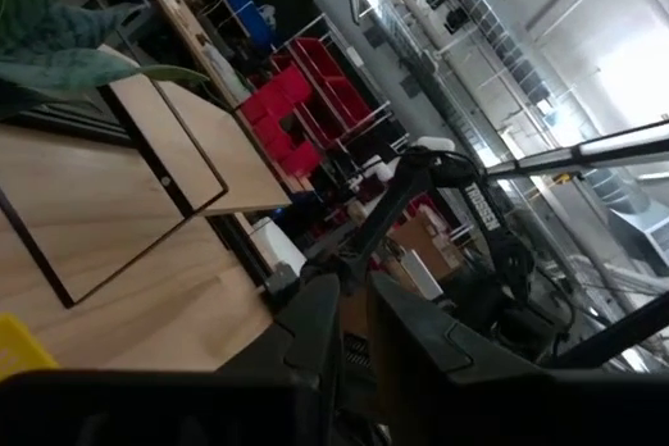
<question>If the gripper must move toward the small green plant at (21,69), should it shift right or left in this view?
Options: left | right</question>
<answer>left</answer>
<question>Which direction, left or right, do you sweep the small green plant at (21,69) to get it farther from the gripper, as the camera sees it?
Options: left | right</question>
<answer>left</answer>
